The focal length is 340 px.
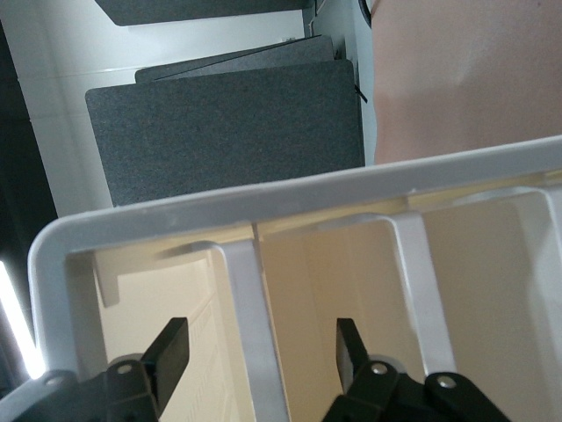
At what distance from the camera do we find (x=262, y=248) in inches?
7.15

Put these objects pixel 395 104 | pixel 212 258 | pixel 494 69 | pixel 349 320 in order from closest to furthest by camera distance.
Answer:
pixel 212 258 < pixel 349 320 < pixel 494 69 < pixel 395 104

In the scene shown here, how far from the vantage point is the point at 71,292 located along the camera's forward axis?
115mm

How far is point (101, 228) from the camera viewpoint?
0.376 feet

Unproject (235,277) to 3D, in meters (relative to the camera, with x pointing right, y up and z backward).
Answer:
(-0.017, -0.022, -0.121)

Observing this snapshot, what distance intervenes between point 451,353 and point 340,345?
0.142 ft

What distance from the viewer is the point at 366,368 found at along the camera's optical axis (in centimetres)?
11.2

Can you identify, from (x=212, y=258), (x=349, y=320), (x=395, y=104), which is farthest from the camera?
(x=395, y=104)

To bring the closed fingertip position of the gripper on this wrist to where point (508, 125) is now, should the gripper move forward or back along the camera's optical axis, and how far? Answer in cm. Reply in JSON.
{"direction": "forward", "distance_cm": 11.3}

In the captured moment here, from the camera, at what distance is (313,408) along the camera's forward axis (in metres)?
0.191

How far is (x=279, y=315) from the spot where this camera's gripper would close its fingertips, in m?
0.029

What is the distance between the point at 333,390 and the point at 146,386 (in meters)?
0.115

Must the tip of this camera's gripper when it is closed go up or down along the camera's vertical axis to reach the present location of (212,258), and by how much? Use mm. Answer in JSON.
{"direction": "up", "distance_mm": 46}

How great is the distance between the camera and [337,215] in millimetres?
133

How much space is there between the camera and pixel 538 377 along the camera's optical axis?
0.160m

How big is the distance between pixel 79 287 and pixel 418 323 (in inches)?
4.92

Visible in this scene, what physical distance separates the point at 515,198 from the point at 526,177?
0.047 feet

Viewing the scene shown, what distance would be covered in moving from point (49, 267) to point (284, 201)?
0.082 m

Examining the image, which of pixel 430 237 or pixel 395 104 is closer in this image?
pixel 430 237

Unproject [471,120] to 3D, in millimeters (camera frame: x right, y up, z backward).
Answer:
(179, 90, -323)

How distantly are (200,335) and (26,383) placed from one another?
14.4cm

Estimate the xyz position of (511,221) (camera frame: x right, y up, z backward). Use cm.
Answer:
(10.4, -0.3, -15.4)

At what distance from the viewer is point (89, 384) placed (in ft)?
0.358

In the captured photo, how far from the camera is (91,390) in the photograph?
0.349 feet

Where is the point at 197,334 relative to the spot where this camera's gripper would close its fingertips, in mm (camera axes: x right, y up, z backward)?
(-50, -22, -73)

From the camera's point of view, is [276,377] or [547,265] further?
[547,265]
